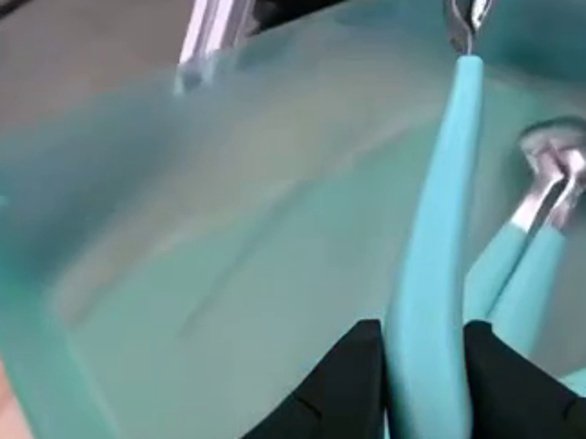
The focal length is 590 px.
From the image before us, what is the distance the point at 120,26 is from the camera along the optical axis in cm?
188.5

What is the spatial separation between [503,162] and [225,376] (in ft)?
0.497

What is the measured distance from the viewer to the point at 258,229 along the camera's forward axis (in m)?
0.239

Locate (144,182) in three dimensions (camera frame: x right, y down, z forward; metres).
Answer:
(-0.057, -0.014, 0.239)

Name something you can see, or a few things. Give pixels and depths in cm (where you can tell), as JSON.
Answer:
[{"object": "mint-green tray", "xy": [138, 211], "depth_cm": 23.9}, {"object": "turquoise spoon", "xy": [430, 283]}]

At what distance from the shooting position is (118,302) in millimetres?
220

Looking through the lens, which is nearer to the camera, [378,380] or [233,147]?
[378,380]

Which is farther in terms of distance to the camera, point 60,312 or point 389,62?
point 389,62

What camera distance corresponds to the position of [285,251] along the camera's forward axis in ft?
0.754

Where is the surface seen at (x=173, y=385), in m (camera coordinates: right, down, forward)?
(-0.039, 0.055, 0.196)

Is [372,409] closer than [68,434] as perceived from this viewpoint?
Yes

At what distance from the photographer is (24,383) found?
0.632 ft

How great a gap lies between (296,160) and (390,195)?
4.3 cm

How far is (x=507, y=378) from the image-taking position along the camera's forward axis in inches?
3.01

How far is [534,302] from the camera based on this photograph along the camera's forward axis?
0.656ft

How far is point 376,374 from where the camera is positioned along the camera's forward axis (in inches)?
3.19

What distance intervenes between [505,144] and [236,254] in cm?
13.2
